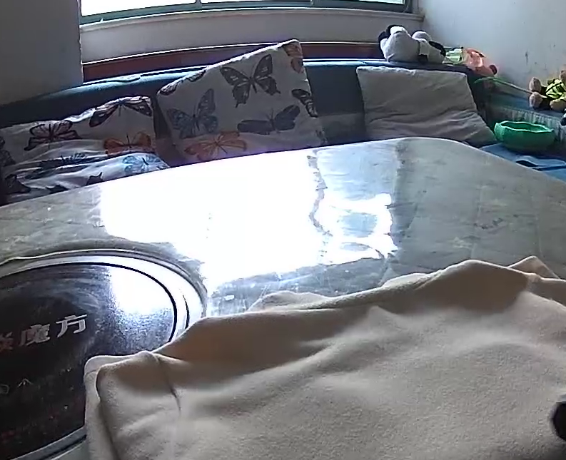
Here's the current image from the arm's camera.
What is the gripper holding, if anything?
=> nothing that can be seen
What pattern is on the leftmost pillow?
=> butterflies
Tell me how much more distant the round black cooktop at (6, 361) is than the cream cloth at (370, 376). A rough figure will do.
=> Seen from the camera, the round black cooktop at (6, 361) lies further off than the cream cloth at (370, 376) by about 8 centimetres.
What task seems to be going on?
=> A cream piece of fabric or clothing on the table seems to be being handled, perhaps to fold it.
